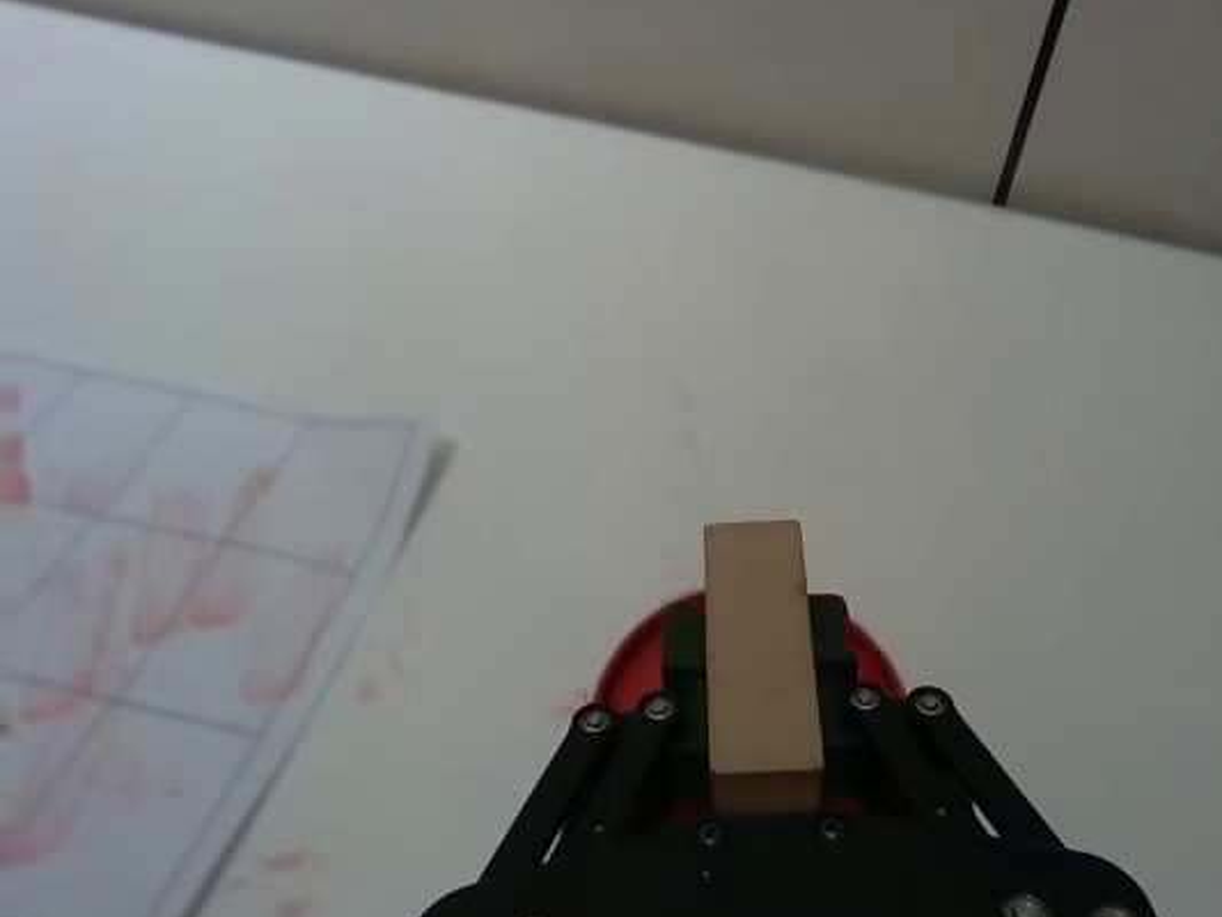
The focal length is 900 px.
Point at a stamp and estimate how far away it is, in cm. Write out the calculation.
Pixel: (760, 633)
Edge pixels: (707, 669), (815, 664)
Span in the image = √((815 − 707)² + (669 − 664)²) = 108 px
True span ≈ 1.7 cm
Depth = focal length × true span ÷ span in the image = 900 × 1.7 ÷ 108 = 14.2 cm
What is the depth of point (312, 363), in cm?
25.9
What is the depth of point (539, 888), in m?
0.10
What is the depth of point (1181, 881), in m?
0.19
